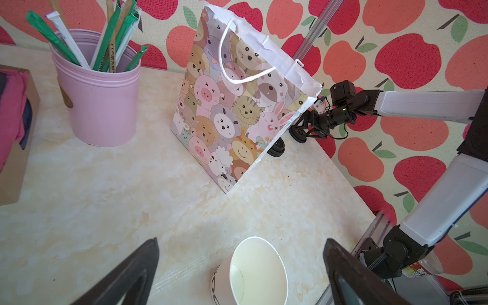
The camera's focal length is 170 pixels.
how far and which way, in camera directions (left/right, up/down, forward/back), is the cartoon-animal paper bag at x=243, y=97 from the cup at x=249, y=280? Round it.

left: 1 cm, up: 31 cm and back: 3 cm

Is the measured width of the cartoon-animal paper bag at x=243, y=97 above 60 cm?

no

